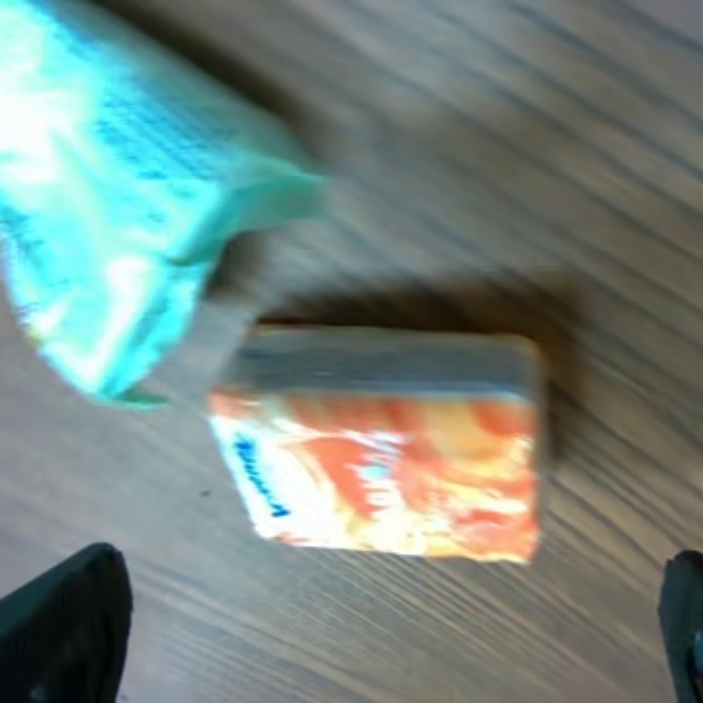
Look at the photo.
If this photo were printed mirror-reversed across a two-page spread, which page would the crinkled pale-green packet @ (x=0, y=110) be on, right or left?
Right
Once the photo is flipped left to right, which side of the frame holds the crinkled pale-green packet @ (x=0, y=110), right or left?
Right
